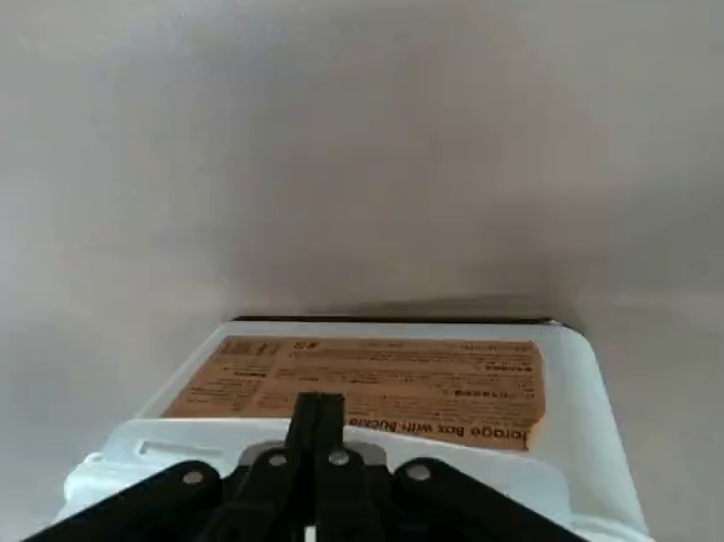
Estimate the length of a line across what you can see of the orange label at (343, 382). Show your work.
Physical size ≈ 15.3 cm
Endpoints: (197, 372), (542, 397)
Size in the image = √((542 − 197)² + (397 − 372)²) = 346 px
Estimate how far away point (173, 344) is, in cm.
30.7
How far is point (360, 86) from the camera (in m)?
0.199
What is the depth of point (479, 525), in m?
0.085
